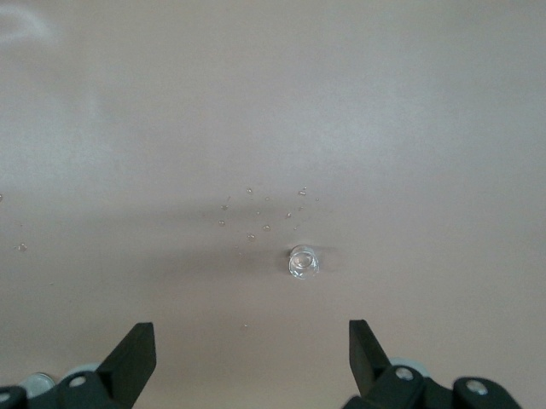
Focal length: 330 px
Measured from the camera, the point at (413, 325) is 24.9 inches away.
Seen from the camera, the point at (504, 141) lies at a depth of 22.9 inches.
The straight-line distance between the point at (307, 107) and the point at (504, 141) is 14.0 inches.
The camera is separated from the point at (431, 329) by 24.8 inches.
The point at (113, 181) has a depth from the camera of 24.6 inches.
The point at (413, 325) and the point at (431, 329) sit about 1.4 inches from each other.
